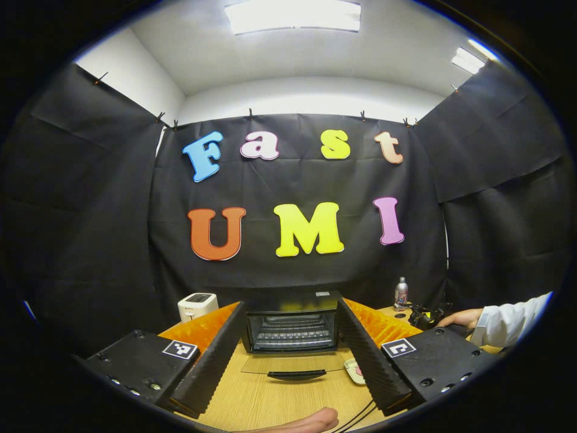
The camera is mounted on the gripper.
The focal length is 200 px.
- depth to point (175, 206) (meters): 0.970
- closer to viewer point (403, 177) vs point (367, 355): point (367, 355)
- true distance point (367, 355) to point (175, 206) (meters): 1.148
